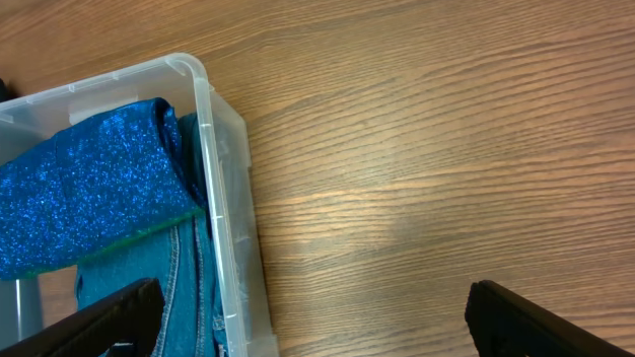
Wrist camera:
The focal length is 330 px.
Prompt: How far from the camera would you say the point at (x=475, y=60) is? Report lengths in m.
Response: 0.375 m

Prompt: How far from the camera would you say the point at (x=461, y=326) is? Report lengths in m.
Response: 0.355 m

Prompt: How far from the camera would you say the point at (x=448, y=251) is? Report lengths in m.
Response: 0.364 m

